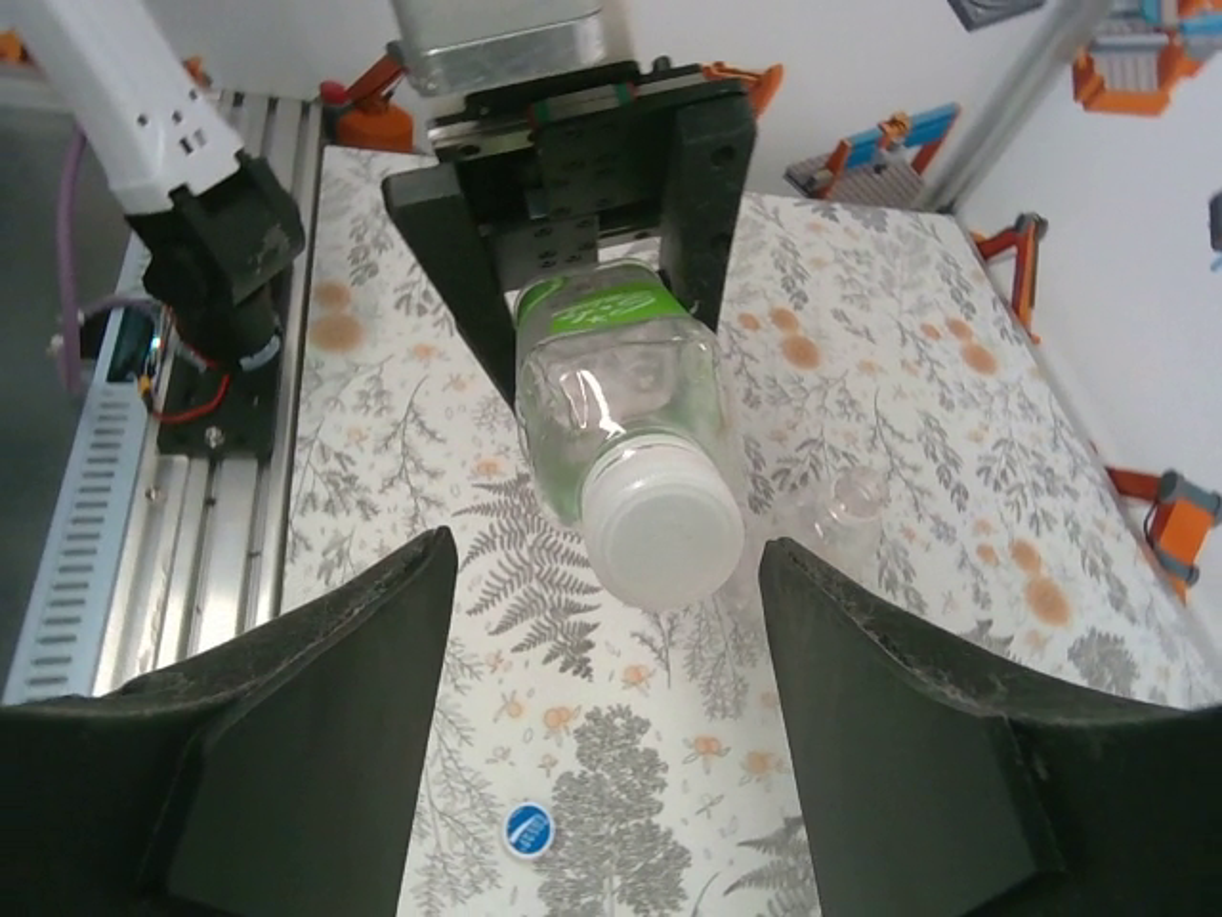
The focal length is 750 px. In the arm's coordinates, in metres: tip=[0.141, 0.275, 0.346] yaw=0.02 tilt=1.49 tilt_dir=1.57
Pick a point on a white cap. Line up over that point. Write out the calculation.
White cap: pixel (663, 533)
Spot straight below the gripper: (605, 552)
Offset right in the image ~ 0.011 m
Offset up in the image ~ 0.004 m
Image right, in the arm's axes = (cos(yaw), sin(yaw)) = (cos(0.02), sin(0.02)) = (1.000, 0.020)
Image up, in the arm's axes = (-sin(yaw), cos(yaw)) = (-0.020, 1.000)
Move = offset right * image right + offset up * image up = 0.011 * (1.000, 0.020) + 0.004 * (-0.020, 1.000) = (0.011, 0.004) m
Goal = tip + move = (0.141, 0.275) + (0.011, 0.004) = (0.152, 0.279) m
Distance to move = sqrt(0.011**2 + 0.004**2) = 0.012 m
Lined up before moving (within 0.02 m)? 0.012 < 0.02, so yes
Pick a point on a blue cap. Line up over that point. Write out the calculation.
Blue cap: pixel (527, 835)
Spot straight below the gripper: (605, 552)
Offset right in the image ~ 0.036 m (measured in the arm's xy plane; from this camera angle, the point appears left of the landing spot)
Offset up in the image ~ -0.003 m
Image right, in the arm's axes = (cos(yaw), sin(yaw)) = (cos(0.02), sin(0.02)) = (1.000, 0.020)
Image up, in the arm's axes = (-sin(yaw), cos(yaw)) = (-0.020, 1.000)
Move = offset right * image right + offset up * image up = 0.036 * (1.000, 0.020) + (-0.003) * (-0.020, 1.000) = (0.036, -0.002) m
Goal = tip + move = (0.141, 0.275) + (0.036, -0.002) = (0.177, 0.273) m
Distance to move = sqrt(0.036**2 + (-0.002)**2) = 0.036 m
Lined up before moving (within 0.02 m)? 0.036 >= 0.02, so no
